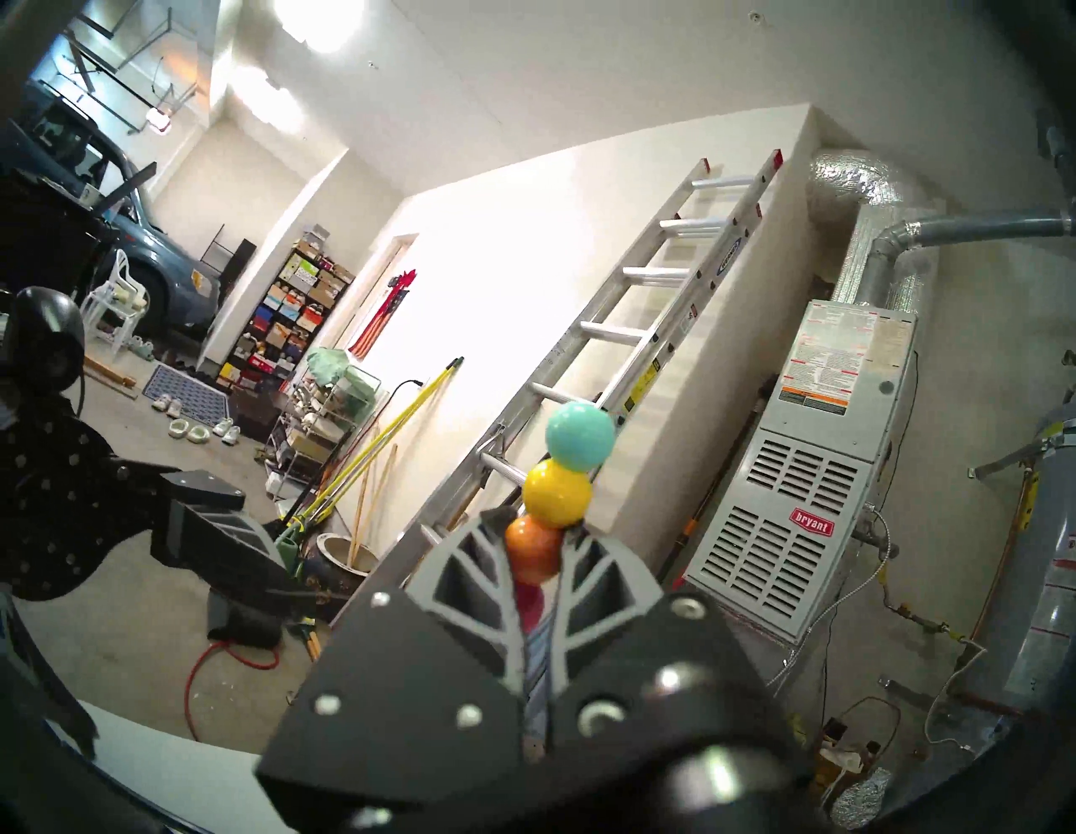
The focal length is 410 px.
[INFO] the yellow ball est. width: 1.7 cm
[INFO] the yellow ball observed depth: 9.6 cm
